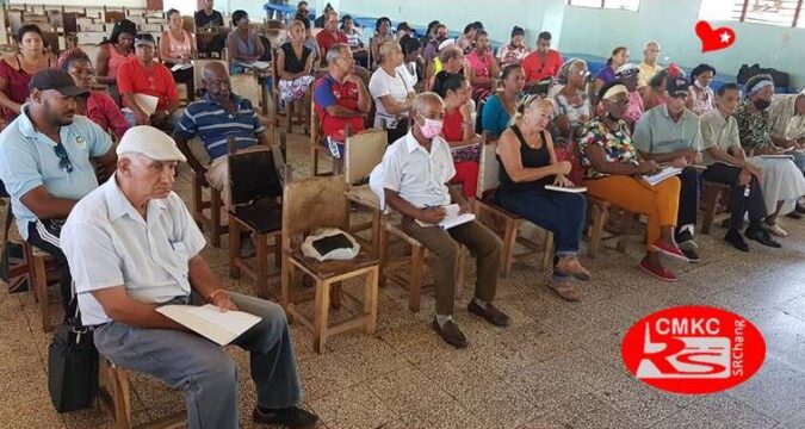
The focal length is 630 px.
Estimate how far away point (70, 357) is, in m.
2.070
